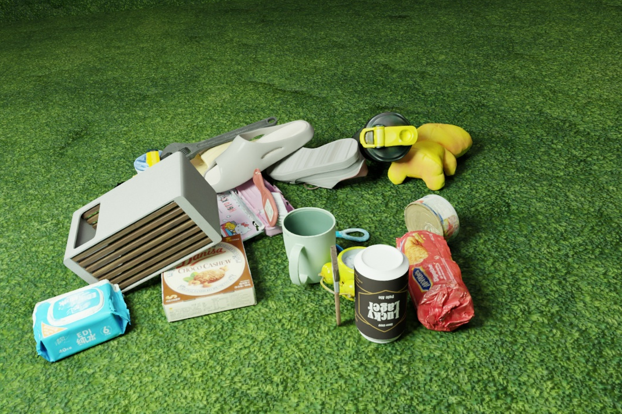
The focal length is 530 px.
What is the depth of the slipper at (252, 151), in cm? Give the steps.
Edges: (207, 181), (305, 120)
Physical span across the line of sight: about 24.1 cm
Span in pixels = sqrt((305 - 207)^2 + (181 - 120)^2) = 115 px
Depth = focal length * physical span / span in pixels = 530 * 24.1 / 115 = 111.1 cm
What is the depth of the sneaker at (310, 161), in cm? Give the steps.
Edges: (272, 178), (363, 157)
Physical span across the line of sight: about 19.4 cm
Span in pixels = sqrt((363 - 272)^2 + (178 - 157)^2) = 93 px
Depth = focal length * physical span / span in pixels = 530 * 19.4 / 93 = 110.6 cm
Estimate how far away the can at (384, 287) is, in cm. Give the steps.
Edges: (381, 244), (381, 343)
Physical span across the line of sight: about 13.6 cm
Span in pixels = 343 - 244 = 99 px
Depth = focal length * physical span / span in pixels = 530 * 13.6 / 99 = 72.8 cm
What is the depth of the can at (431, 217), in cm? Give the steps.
Edges: (404, 217), (458, 217)
Physical span across the line of sight: about 9.0 cm
Span in pixels = 458 - 404 = 54 px
Depth = focal length * physical span / span in pixels = 530 * 9.0 / 54 = 88.3 cm
